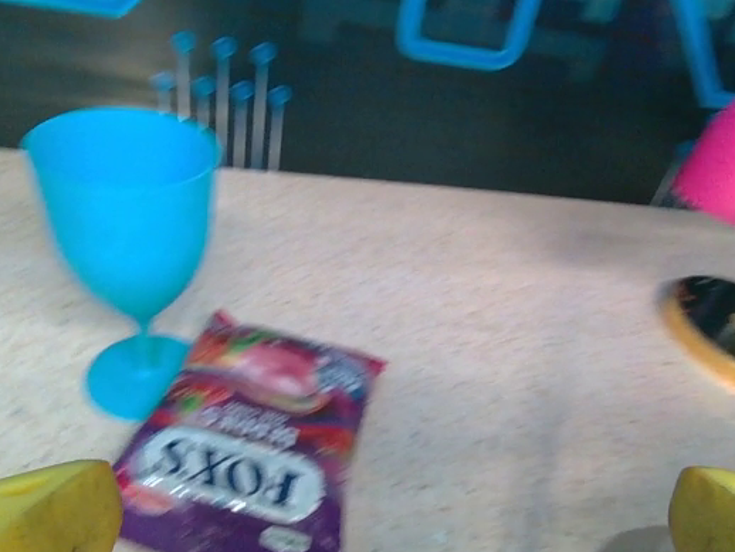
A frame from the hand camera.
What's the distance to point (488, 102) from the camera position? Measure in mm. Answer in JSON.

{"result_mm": 609}

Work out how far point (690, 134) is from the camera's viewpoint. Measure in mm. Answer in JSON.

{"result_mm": 672}

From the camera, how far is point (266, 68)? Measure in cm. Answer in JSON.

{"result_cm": 55.3}

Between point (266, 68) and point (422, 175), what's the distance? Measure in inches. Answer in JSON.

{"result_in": 8.2}

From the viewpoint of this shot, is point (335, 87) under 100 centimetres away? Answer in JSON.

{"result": true}

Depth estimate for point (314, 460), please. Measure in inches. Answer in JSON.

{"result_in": 12.0}

